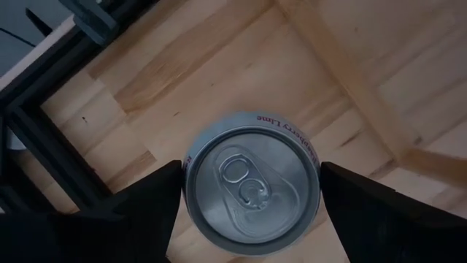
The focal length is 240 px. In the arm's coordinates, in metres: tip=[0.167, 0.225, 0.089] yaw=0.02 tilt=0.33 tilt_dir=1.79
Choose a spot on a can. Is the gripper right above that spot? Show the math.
Can: at (252, 163)
Where the gripper would land: (256, 174)
Gap right in the picture ≈ -0.002 m
Gap up in the picture ≈ 0.008 m
Picture right, in the arm's axes = (cos(yaw), sin(yaw)) = (cos(0.02), sin(0.02)) = (1.000, 0.020)
Picture up, in the arm's axes = (-sin(yaw), cos(yaw)) = (-0.020, 1.000)
Move = gap right × picture right + gap up × picture up = -0.002 × (1.000, 0.020) + 0.008 × (-0.020, 1.000) = (-0.002, 0.008) m
New position = tip + move = (0.167, 0.225) + (-0.002, 0.008) = (0.165, 0.233) m
Distance to move = √((-0.002)² + 0.008²) = 0.008 m
Lined up (within 0.02 m)? 0.008 < 0.02, so yes
